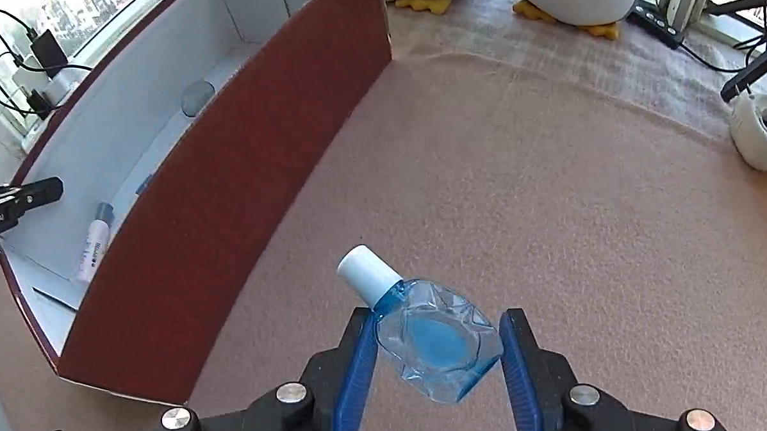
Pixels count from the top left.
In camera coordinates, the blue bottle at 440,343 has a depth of 10.7 centimetres.
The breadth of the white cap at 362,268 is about 1.3 centimetres.
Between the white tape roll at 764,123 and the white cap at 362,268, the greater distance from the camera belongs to the white tape roll.
